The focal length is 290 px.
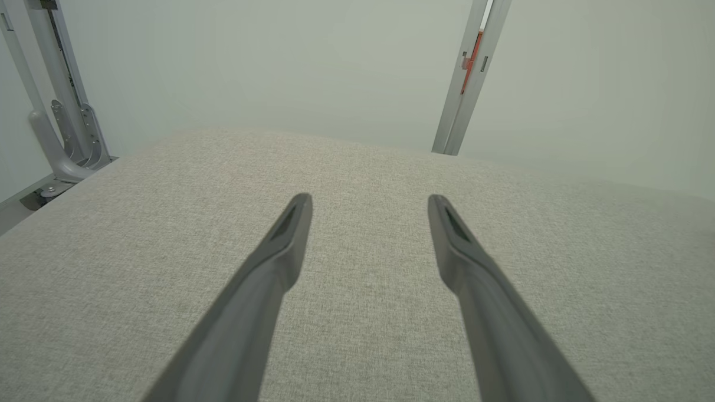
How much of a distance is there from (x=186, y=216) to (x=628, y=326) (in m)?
0.398

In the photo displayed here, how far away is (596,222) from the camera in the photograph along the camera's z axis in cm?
34.0

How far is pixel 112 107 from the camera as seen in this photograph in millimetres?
773

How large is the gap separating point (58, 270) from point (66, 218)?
7.6 cm

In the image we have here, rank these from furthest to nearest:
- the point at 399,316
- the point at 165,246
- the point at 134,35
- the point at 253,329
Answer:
the point at 134,35, the point at 165,246, the point at 399,316, the point at 253,329

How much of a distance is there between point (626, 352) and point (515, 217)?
153 millimetres

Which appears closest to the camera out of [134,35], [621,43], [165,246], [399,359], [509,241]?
[399,359]

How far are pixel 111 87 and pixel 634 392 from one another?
1105 mm

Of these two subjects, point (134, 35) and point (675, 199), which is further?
point (134, 35)

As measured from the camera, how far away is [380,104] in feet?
2.371

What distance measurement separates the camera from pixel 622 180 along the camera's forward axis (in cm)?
78.2

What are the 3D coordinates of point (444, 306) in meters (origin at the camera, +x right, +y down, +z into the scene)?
(0.068, 0.082, 0.223)

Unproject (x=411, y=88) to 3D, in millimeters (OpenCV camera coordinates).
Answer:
(135, -280, 694)

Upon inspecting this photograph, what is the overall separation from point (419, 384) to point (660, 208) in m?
0.489

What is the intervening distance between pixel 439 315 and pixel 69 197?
15.16 inches

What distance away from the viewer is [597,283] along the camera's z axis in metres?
0.257

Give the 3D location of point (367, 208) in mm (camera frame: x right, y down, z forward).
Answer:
(12, 8, 307)

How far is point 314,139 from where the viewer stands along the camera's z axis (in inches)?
18.13

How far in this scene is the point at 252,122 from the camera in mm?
771

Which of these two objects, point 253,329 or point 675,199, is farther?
point 675,199

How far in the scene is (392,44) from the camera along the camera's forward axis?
64.1cm

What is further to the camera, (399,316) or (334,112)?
(334,112)

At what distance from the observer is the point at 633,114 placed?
0.684 m
